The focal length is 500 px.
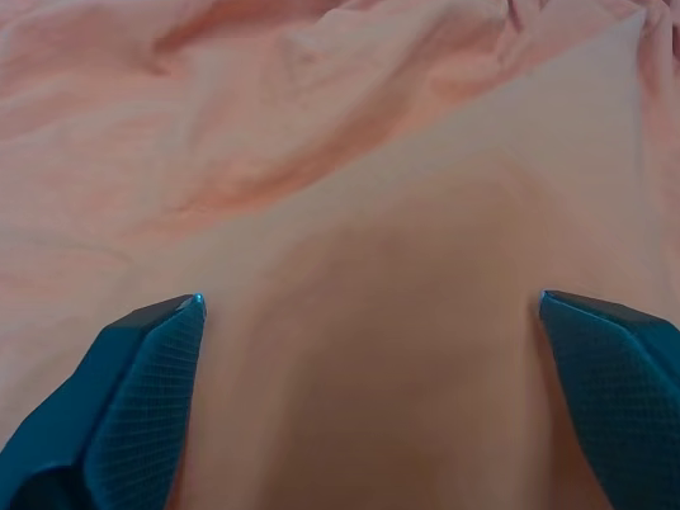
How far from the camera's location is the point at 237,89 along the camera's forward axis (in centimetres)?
18.7

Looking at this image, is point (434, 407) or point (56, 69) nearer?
point (434, 407)

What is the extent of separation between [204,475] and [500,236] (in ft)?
0.26

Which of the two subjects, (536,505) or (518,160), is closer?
(536,505)

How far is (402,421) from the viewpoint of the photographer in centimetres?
9.5

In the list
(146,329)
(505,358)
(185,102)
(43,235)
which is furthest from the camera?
(185,102)

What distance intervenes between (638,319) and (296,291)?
64 mm

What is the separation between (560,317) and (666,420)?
0.03 metres

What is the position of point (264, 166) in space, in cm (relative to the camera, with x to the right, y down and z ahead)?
(-2.3, -2.7, 15.6)

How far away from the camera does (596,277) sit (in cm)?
11.3

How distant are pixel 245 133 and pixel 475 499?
12.8 centimetres

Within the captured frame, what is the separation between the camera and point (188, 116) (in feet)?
0.59

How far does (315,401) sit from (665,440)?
0.06 m

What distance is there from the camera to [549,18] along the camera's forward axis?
201 millimetres

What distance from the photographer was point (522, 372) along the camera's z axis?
0.10 meters

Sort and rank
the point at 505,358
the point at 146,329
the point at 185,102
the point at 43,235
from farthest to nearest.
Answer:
1. the point at 185,102
2. the point at 43,235
3. the point at 505,358
4. the point at 146,329

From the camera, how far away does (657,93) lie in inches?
6.99

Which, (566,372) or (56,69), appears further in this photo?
(56,69)

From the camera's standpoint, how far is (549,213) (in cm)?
11.9

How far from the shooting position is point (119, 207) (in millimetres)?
153

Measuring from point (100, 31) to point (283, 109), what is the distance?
0.11 metres

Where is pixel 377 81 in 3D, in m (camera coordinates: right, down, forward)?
(0.013, -0.061, 0.177)

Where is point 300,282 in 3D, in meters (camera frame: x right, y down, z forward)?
(-0.009, 0.006, 0.109)
